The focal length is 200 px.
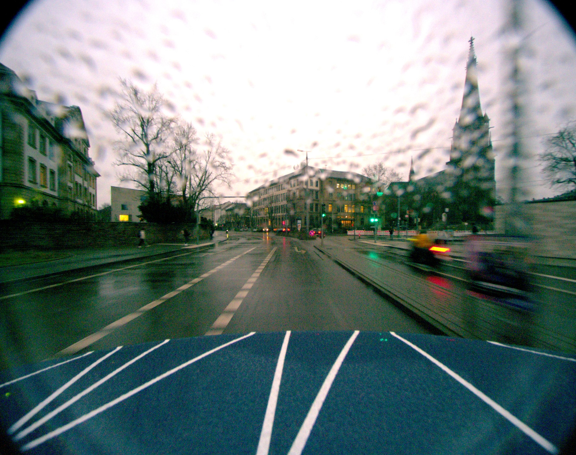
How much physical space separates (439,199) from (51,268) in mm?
75152

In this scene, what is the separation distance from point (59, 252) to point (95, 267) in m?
9.08

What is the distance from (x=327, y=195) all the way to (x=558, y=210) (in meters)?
62.6

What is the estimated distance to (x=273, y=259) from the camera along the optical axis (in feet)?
36.5

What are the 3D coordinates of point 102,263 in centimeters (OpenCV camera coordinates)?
(-958, 172, 1035)

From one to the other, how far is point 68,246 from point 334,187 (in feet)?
223

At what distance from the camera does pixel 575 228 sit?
30.8ft

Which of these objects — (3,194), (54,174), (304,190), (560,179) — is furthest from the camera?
(304,190)

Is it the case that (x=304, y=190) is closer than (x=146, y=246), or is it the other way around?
(x=146, y=246)

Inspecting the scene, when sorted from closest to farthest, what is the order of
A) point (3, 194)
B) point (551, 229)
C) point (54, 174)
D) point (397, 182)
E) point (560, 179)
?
1. point (551, 229)
2. point (3, 194)
3. point (54, 174)
4. point (560, 179)
5. point (397, 182)

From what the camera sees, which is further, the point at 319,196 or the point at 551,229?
the point at 319,196

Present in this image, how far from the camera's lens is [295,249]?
52.9ft

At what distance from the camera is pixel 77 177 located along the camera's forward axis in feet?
119

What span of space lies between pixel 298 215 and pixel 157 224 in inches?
1975

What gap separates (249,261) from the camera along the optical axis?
10629 mm

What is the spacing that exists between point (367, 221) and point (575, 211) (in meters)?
71.5

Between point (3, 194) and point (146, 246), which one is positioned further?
point (3, 194)

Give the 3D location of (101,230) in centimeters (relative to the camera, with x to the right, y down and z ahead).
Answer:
(-1658, 8, 1783)

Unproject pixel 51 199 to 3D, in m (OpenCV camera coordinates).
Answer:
(-32.93, -4.23, 28.09)

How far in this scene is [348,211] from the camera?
7604cm

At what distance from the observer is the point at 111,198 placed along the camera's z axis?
6492 cm

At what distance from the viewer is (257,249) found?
16.7 m

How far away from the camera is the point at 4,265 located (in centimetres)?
897
